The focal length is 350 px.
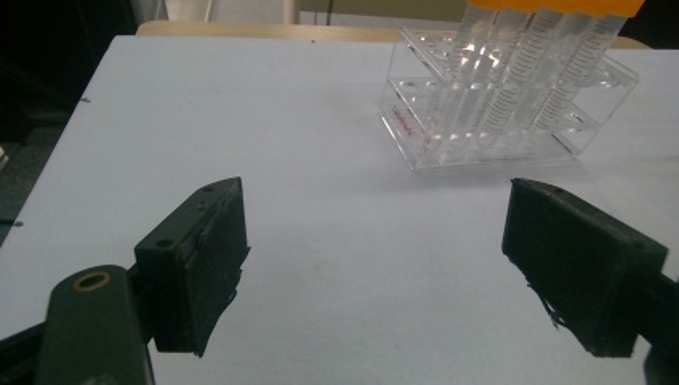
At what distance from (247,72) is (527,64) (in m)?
0.232

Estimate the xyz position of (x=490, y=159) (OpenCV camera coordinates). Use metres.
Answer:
(0.120, -0.025, 0.270)

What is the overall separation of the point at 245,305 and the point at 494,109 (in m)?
0.200

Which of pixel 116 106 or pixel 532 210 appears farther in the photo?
pixel 116 106

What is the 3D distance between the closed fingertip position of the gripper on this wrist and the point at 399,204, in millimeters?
116

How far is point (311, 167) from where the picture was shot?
23.9 cm

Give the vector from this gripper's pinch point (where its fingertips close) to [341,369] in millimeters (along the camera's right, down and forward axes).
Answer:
(-9, 70, 36)

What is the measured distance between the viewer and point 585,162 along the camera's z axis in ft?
0.942

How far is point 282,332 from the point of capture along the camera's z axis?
15.7 centimetres

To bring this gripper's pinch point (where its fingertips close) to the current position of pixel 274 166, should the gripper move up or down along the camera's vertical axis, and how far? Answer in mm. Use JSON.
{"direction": "up", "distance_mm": 24}

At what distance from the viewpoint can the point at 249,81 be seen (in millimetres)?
314

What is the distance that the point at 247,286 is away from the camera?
0.171m

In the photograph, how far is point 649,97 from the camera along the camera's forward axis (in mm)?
396

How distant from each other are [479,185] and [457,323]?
0.113m

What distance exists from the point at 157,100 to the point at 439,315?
25.5 centimetres

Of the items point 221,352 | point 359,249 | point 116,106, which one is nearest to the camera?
point 221,352

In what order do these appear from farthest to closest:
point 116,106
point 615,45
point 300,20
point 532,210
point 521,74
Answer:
point 300,20, point 615,45, point 116,106, point 521,74, point 532,210

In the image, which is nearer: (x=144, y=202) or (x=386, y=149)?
(x=144, y=202)

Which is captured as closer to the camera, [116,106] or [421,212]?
[421,212]

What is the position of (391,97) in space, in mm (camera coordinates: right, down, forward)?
(44, -77, 283)

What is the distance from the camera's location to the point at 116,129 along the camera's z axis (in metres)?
0.242

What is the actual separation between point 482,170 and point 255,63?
23.3 cm

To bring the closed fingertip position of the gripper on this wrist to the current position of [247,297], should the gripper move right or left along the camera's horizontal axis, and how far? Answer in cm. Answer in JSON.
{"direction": "left", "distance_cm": 5.4}

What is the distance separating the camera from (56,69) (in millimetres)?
1055

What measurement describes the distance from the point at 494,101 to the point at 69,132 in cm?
28.8

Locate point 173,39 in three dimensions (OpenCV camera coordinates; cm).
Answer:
(-16.9, -15.7, 35.7)

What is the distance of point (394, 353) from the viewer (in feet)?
0.515
